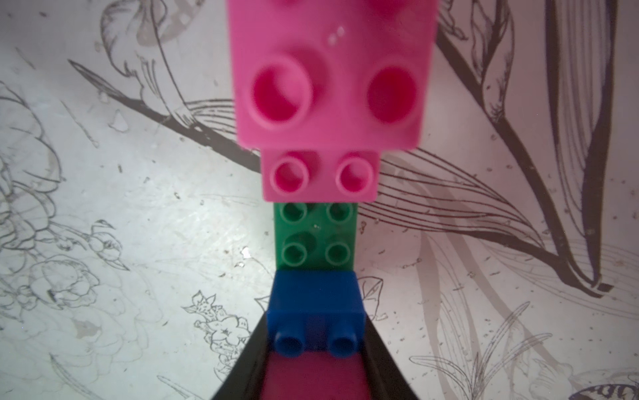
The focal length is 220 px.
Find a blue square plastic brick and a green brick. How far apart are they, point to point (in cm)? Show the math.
Blue square plastic brick: pixel (316, 314), depth ≈ 6.9 cm
Green brick: pixel (305, 234), depth ≈ 8.3 cm
Difference in the image plane ≈ 2.1 cm
Depth difference = 8.3 - 6.9 = 1.4 cm
Distance = √(difference in the image plane² + depth difference²) = √(2.1² + 1.4²) = 2.5 cm
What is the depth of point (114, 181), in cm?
9.7
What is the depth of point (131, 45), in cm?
8.3
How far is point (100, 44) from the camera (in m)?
0.083
